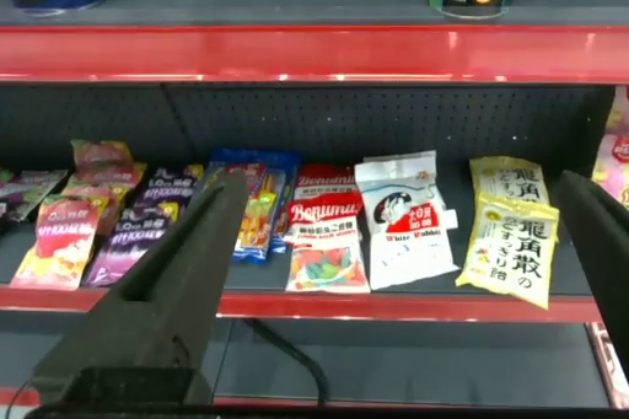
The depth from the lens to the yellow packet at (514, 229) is 662mm.
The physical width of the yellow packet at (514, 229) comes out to 125mm.
